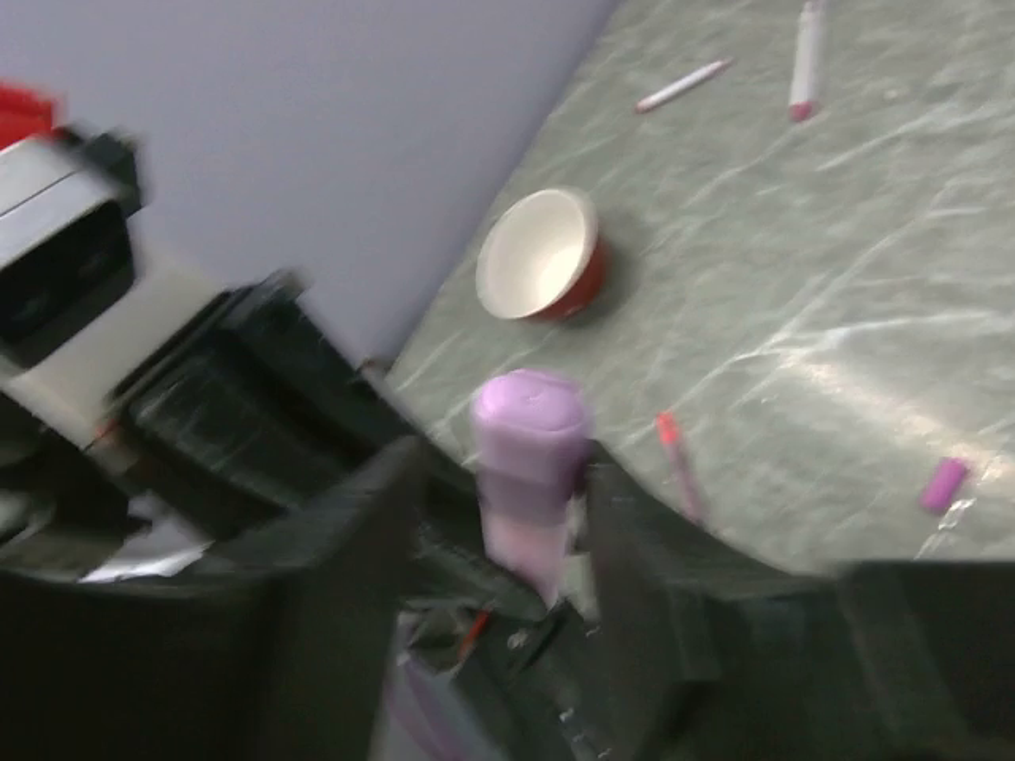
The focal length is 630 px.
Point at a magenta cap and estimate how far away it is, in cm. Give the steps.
Position in the image: (942, 482)
Opposite edges: (929, 511), (959, 459)
Size in the image = √((959 − 929)² + (511 − 459)²) = 60 px
Actual size ≈ 3.3 cm
Depth = focal length × actual size ÷ size in the image = 630 × 3.3 ÷ 60 = 34.6 cm
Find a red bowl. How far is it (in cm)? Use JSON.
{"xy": [540, 254], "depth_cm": 56.1}
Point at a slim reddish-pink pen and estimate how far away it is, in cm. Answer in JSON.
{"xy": [677, 463], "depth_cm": 45.0}
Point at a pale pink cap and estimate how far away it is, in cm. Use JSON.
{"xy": [532, 436], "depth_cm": 12.3}
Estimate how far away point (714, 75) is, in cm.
53.5
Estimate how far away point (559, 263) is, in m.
0.553
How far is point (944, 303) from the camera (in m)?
0.370
